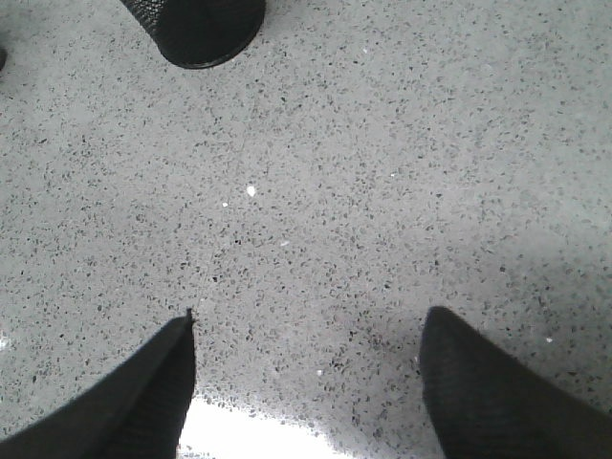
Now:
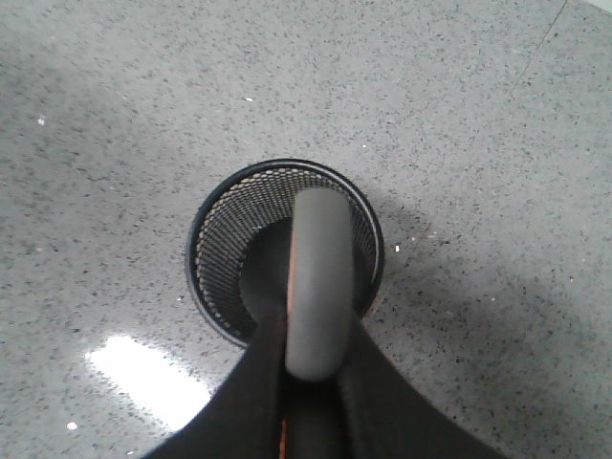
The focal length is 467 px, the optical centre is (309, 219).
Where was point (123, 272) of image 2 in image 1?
[67, 84]
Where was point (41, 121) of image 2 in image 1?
out of view
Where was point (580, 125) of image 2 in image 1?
out of view
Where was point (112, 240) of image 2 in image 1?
[52, 69]
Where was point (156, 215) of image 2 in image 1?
[81, 36]
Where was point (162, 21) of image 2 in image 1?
out of view
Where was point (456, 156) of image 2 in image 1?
out of view
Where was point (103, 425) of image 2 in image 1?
[83, 192]
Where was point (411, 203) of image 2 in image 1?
out of view
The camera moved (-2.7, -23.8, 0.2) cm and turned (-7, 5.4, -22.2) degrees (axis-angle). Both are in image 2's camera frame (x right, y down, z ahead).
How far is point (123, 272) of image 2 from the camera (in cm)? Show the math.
Match in image 1: (67, 84)
Lens distortion: small
Without the rotation = (67, 84) rotated by (7, -5.4, 22.2) degrees = (83, -89)
Parallax in y = -89 - 272 = -361 px
Pixels from centre = -89 - 219 = -308 px
Depth = (focal length * move down - pixels from centre * move ahead) / parallax = (467 * (-23.8) - (-308) * 0.2) / (-361) = (-11114.6 - (-61.6)) / (-361) = -11053 / (-361) = 30.6 cm
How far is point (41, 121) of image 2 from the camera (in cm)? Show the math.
Match in image 1: out of view, so can't triangulate
Depth: about 34.0 cm
